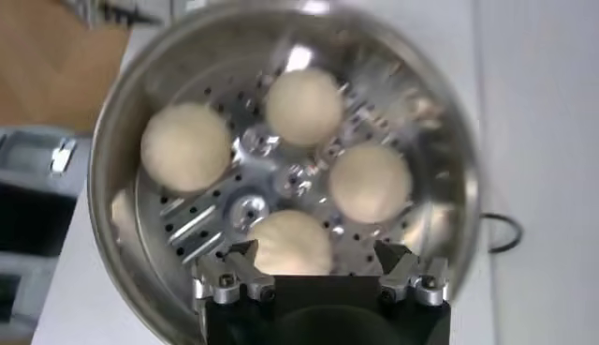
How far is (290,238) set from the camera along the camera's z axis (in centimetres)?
24.1

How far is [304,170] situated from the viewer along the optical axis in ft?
0.967

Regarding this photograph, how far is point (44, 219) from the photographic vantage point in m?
0.772

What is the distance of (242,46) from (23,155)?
3.141ft

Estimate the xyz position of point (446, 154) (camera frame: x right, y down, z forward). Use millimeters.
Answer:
(125, -17, 265)

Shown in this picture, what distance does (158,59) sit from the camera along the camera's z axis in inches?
9.36

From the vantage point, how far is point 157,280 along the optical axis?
238 mm

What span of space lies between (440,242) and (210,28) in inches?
10.30

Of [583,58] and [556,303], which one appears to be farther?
[583,58]

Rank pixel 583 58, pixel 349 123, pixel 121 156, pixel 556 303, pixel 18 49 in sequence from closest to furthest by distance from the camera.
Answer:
pixel 121 156 → pixel 349 123 → pixel 556 303 → pixel 583 58 → pixel 18 49

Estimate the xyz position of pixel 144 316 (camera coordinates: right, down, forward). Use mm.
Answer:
(-97, 87, 185)

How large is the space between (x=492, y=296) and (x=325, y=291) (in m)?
0.406

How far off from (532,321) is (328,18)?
46.4cm

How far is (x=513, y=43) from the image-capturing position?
0.502 meters

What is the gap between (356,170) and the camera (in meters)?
0.271

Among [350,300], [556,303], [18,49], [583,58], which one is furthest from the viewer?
[18,49]

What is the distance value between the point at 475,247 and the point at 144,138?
0.275 meters

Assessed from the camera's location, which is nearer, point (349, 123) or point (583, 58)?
point (349, 123)

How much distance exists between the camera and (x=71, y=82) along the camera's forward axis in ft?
3.681

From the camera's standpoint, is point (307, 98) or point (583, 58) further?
point (583, 58)

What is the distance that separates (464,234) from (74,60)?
141.5 centimetres

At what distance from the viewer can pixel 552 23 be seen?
0.536 meters

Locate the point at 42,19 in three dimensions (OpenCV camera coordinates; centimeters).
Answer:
(-98.0, -58.0, 114.6)
